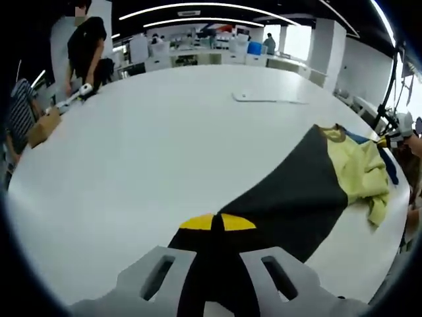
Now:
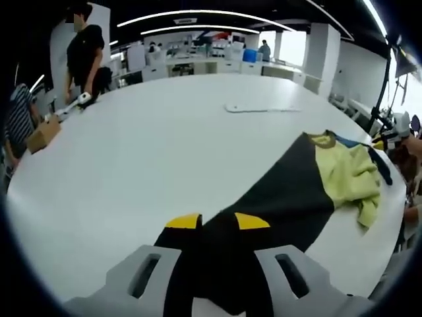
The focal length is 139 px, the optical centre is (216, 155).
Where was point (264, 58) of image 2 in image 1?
[268, 51]
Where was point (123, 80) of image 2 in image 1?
[126, 72]
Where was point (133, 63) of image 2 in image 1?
[136, 54]
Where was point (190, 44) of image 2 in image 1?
[193, 36]
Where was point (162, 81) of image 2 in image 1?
[166, 71]
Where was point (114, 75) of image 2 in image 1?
[116, 67]
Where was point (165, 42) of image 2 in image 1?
[168, 34]
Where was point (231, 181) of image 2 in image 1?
[244, 173]
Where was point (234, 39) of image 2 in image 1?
[238, 32]
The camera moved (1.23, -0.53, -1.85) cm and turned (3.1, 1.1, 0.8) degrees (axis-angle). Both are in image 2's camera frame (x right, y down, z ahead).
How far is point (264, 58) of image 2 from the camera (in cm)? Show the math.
Match in image 1: (268, 51)
Lens distortion: too large to triangulate
Depth by eye ≈ 289.7 cm
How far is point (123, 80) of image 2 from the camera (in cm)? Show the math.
Match in image 1: (126, 72)
Lens distortion: too large to triangulate
Depth by eye ≈ 166.0 cm
